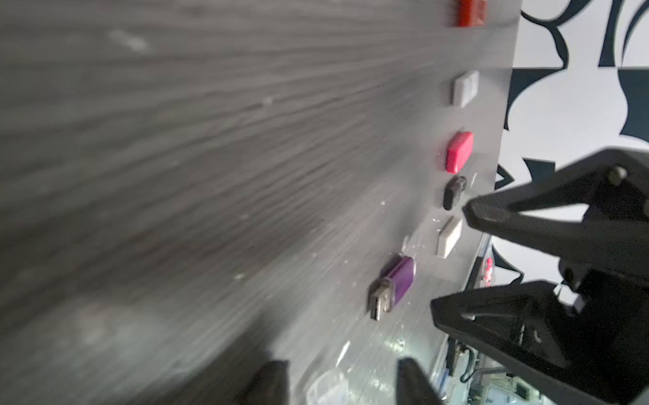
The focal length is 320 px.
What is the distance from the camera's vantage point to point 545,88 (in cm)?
59.4

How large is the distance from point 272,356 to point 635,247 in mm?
125

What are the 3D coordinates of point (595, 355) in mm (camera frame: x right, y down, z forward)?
(127, 67, 147)

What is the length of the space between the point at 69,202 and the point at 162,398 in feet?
0.134

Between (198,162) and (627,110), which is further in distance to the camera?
(627,110)

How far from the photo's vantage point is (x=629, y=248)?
107 mm

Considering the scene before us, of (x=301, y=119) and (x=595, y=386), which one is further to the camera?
(x=595, y=386)

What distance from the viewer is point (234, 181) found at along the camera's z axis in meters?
0.070

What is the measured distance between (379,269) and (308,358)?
59 mm

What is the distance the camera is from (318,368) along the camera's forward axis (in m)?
0.119

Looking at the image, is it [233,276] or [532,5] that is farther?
[532,5]

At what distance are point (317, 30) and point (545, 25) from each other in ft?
2.219

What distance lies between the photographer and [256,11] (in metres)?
0.067

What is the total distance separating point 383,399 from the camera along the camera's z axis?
204 mm

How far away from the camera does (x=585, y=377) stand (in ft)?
0.457

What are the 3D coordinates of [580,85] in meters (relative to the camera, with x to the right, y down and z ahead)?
(0.464, -0.200, 0.564)

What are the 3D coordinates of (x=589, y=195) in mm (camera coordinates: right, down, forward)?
(123, -3, 145)

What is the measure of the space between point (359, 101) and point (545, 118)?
66.1 cm

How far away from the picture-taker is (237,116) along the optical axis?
0.068 m

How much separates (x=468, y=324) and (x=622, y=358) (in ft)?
0.209

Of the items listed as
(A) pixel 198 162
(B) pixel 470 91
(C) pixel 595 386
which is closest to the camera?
(A) pixel 198 162

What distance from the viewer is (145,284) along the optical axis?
5.8 centimetres

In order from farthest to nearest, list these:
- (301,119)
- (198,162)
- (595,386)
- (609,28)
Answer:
(609,28) > (595,386) > (301,119) > (198,162)
